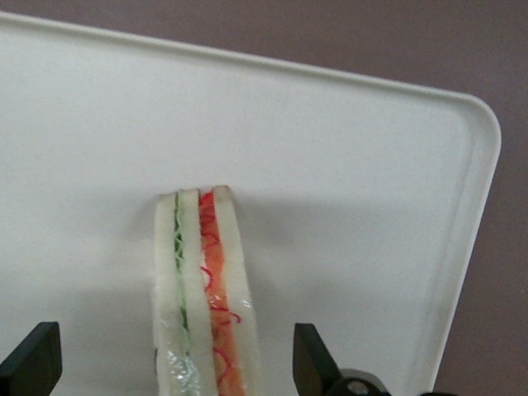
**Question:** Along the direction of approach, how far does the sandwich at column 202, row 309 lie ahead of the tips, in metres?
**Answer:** roughly 0.019 m

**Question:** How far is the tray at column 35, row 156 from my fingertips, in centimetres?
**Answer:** roughly 14.7 cm

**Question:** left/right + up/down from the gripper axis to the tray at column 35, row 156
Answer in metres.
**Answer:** left by 0.094 m / up by 0.066 m

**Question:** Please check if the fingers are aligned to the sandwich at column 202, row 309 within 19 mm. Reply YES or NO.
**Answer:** YES

